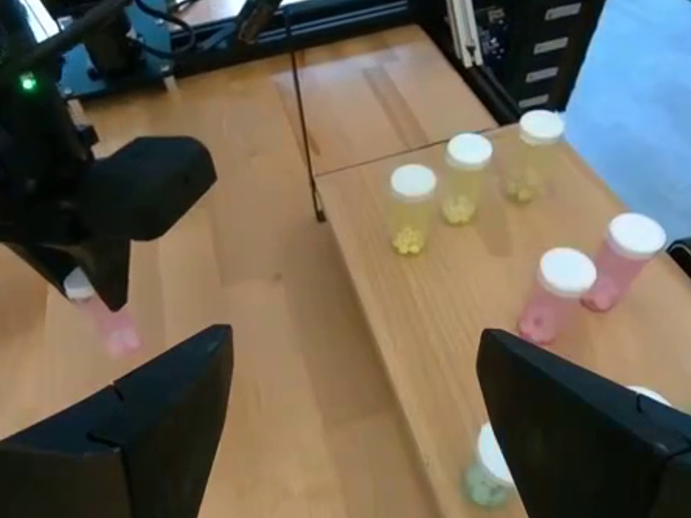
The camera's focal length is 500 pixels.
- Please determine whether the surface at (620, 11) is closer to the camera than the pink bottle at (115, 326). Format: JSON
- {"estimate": false}
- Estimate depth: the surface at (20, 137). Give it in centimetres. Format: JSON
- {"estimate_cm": 21.2}
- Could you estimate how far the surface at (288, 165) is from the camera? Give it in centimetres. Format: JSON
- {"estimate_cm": 47.3}
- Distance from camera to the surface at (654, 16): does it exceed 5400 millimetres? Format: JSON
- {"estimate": false}
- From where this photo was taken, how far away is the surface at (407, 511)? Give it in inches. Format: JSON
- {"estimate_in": 11.4}
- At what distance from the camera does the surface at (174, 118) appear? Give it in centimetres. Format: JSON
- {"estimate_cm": 53.0}
